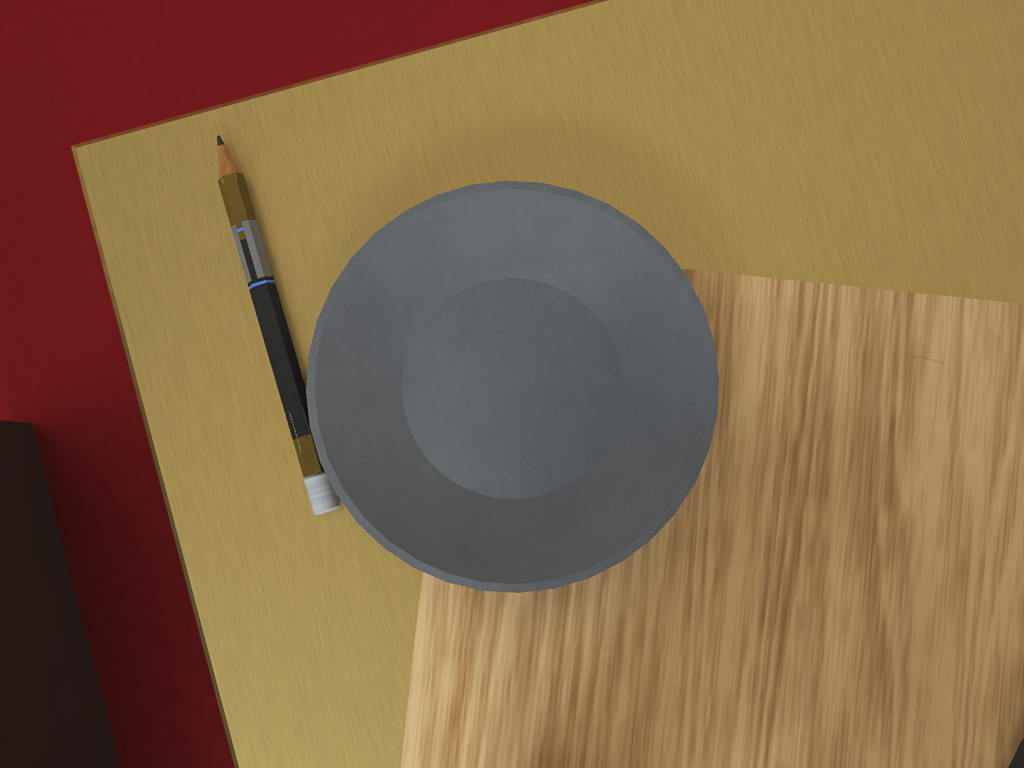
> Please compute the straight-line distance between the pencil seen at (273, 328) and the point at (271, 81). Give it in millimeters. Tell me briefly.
approx 909 millimeters
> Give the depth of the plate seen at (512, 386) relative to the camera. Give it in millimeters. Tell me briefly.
The plate seen at (512, 386) sits about 481 millimeters away.
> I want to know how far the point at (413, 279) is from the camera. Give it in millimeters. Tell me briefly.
It's roughly 477 millimeters from the lens.
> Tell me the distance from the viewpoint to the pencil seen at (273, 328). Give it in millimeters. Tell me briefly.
About 478 millimeters from the camera.
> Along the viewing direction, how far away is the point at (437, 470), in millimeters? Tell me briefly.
I'd estimate 479 millimeters.
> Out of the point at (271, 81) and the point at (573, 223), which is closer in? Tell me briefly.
I'd say the point at (573, 223).
